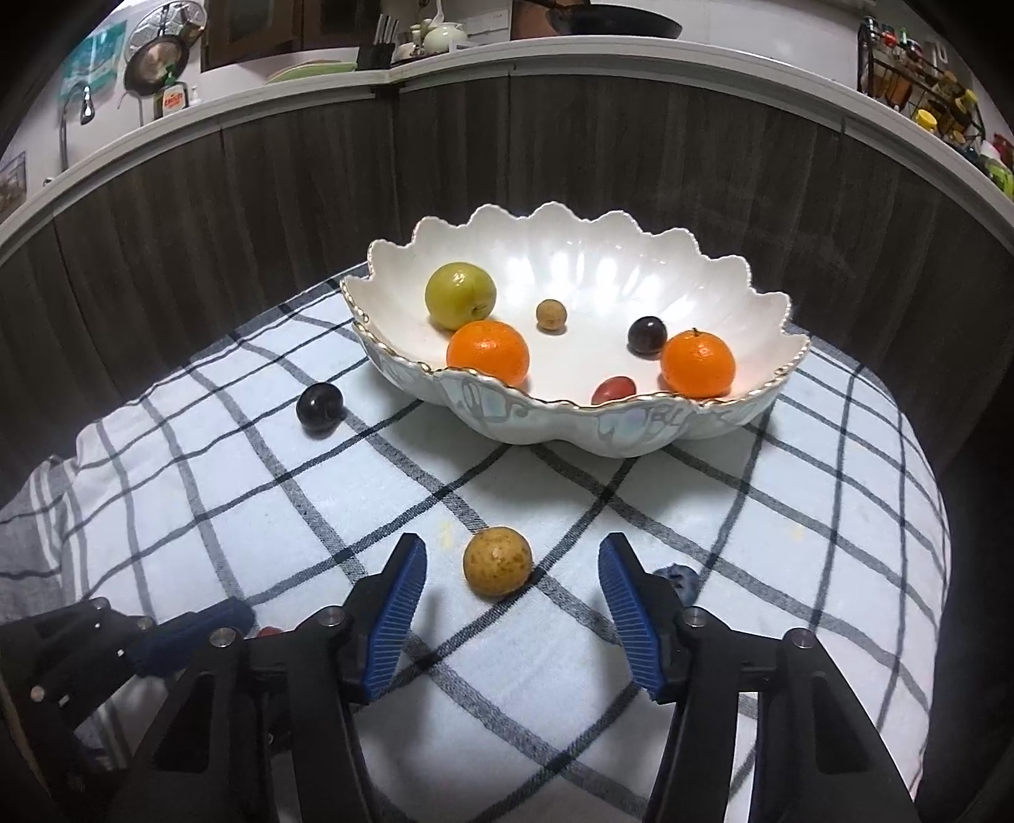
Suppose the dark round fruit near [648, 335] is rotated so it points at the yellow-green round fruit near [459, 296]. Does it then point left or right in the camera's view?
left
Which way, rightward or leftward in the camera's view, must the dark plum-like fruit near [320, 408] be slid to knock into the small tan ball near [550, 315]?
rightward
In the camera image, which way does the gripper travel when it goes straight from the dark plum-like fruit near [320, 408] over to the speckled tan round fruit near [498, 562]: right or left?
right
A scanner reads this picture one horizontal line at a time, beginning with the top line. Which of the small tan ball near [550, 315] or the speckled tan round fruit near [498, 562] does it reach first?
the small tan ball
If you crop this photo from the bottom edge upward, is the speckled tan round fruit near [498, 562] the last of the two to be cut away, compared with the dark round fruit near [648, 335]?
no
